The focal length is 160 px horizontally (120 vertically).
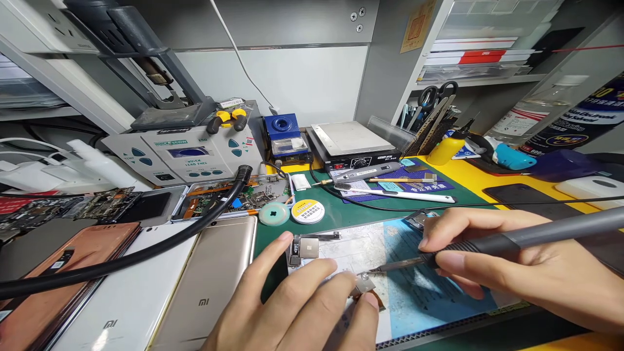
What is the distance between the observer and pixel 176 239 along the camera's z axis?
0.186 metres

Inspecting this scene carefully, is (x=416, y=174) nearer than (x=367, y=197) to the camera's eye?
No

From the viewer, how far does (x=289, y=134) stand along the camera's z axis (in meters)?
0.348

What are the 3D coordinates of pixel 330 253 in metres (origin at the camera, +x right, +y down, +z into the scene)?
(0.021, 0.106, 0.160)

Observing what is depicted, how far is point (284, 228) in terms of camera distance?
227 mm

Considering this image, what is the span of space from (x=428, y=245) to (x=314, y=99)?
0.705 metres

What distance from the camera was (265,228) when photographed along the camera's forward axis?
228mm

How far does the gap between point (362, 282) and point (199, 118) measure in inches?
12.91

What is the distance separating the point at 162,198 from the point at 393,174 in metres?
0.420

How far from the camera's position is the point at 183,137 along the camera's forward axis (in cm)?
21.8

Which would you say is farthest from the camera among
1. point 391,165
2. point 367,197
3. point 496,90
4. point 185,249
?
point 496,90

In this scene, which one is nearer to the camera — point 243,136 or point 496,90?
point 243,136

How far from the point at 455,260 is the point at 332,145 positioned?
0.271 metres

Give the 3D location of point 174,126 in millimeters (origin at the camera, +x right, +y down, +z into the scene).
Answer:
(-187, -90, 216)

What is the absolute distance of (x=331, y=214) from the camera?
239 millimetres

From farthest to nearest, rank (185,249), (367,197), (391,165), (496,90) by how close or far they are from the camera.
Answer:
1. (496,90)
2. (391,165)
3. (367,197)
4. (185,249)

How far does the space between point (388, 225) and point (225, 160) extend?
26.6 cm

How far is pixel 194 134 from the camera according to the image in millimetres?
218

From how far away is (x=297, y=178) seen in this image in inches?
11.89

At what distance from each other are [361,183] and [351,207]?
6.6cm

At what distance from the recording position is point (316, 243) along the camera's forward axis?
16.0 centimetres

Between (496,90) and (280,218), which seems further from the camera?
(496,90)

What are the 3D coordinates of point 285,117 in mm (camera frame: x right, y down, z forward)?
(-50, -163, 330)
